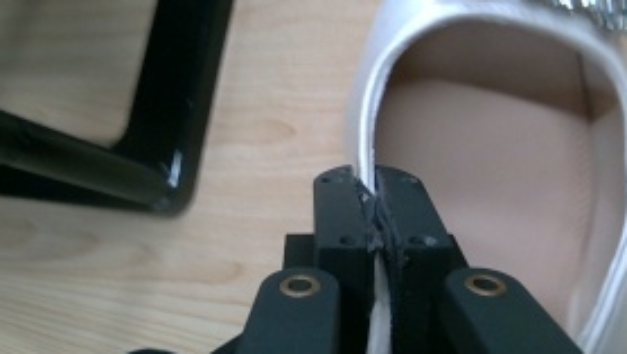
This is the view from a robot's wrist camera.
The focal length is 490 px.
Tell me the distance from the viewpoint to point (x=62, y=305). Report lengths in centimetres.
Point (x=62, y=305) sits about 23.6 centimetres away.
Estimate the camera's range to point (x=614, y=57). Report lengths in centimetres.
12.7 centimetres or so.
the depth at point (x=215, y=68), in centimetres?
The camera is 22.4 centimetres from point (x=215, y=68).
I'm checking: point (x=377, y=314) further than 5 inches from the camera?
no
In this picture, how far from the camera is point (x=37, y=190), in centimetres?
It's roughly 24.8 centimetres from the lens.
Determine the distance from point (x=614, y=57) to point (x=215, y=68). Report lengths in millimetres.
It comes to 158 millimetres.
